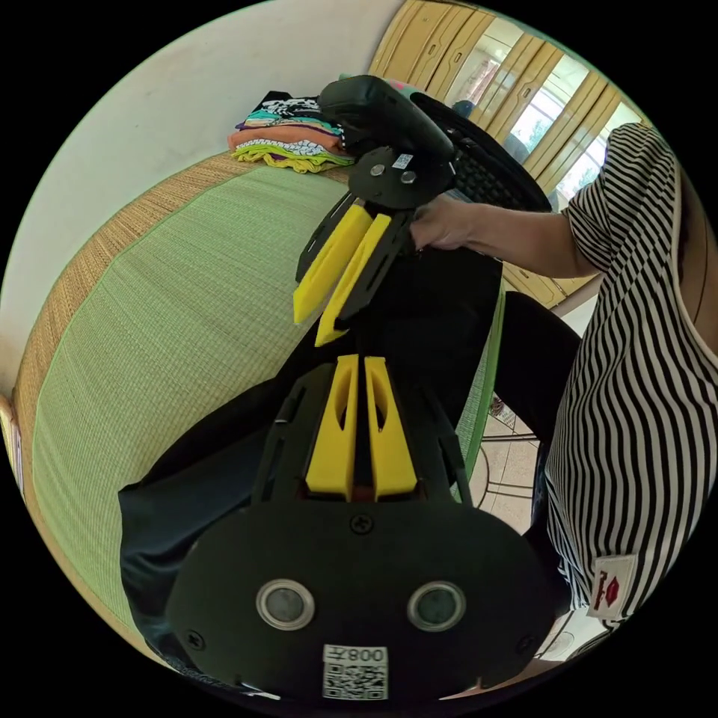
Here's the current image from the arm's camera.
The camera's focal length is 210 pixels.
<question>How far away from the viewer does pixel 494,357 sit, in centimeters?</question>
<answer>Estimated at 31.8cm.</answer>
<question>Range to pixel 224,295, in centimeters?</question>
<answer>Somewhere near 24.3cm.</answer>
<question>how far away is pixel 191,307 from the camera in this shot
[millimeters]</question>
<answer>Pixel 191,307 sits about 223mm away.</answer>
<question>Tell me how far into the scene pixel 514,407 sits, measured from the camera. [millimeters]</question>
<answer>Maybe 380mm.</answer>
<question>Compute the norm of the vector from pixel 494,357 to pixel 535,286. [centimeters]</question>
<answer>Close to 143.8cm.</answer>
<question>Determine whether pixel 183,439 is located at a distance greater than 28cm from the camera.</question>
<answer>no</answer>
